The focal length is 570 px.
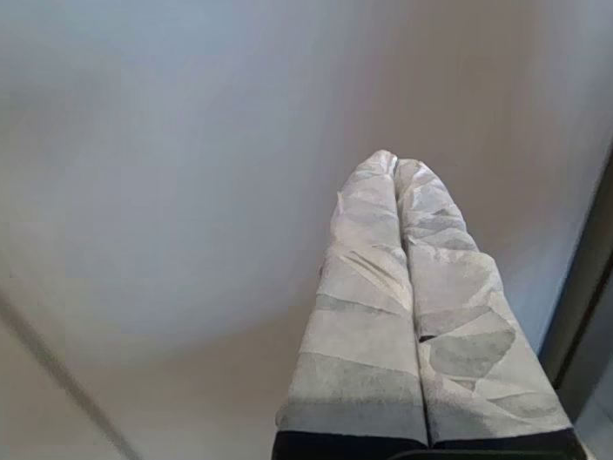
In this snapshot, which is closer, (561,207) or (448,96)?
(448,96)

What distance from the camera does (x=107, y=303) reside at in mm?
358

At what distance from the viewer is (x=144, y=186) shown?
0.31 metres

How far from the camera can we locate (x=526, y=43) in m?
0.38

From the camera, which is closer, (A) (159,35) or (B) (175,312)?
(A) (159,35)

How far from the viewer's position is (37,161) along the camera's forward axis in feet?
0.90

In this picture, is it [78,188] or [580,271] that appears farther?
[580,271]

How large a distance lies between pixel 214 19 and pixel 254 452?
18.71 inches

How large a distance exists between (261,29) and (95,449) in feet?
1.16

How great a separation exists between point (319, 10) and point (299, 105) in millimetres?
56

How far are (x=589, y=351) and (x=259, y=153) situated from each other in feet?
2.19

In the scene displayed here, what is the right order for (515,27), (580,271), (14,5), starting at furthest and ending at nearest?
(580,271)
(515,27)
(14,5)

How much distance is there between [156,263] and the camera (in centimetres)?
35.5

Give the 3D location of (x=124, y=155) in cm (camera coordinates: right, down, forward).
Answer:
(-9.2, -3.8, 29.4)

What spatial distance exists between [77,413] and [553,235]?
49.5 cm

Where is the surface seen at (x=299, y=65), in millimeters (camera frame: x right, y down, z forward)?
(-3, -90, 306)

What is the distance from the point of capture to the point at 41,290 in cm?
32.7

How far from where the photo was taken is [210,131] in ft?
1.01

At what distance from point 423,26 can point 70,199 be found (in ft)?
0.72

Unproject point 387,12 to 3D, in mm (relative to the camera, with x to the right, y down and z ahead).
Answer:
(45, -122, 310)

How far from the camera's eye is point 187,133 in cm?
30.2

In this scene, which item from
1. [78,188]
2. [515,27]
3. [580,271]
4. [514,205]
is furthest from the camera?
[580,271]

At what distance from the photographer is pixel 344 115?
13.60 inches
